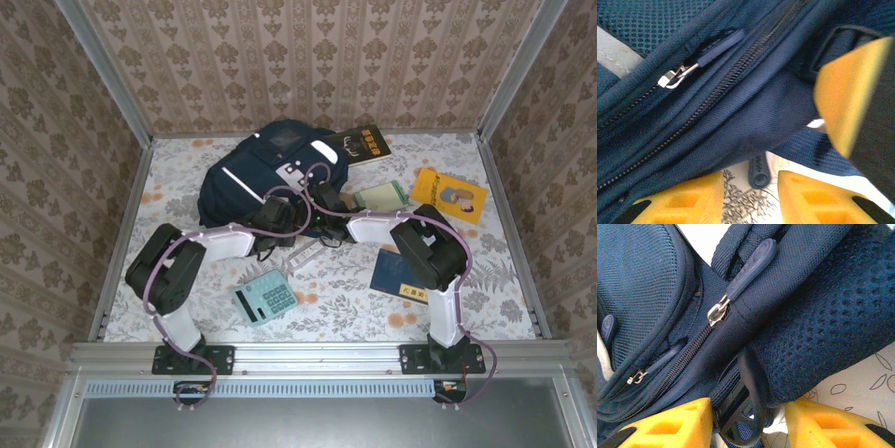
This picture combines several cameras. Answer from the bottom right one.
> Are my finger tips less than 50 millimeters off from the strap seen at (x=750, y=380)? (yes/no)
yes
